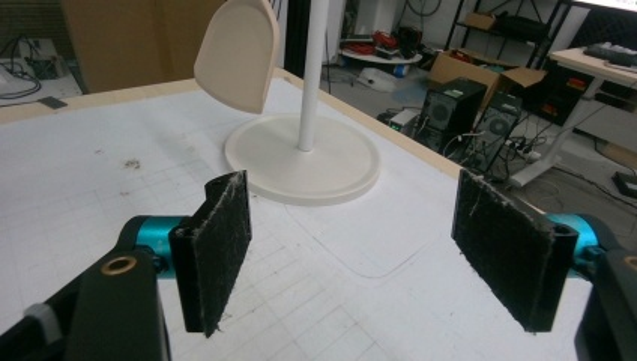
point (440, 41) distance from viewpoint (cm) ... 307.5
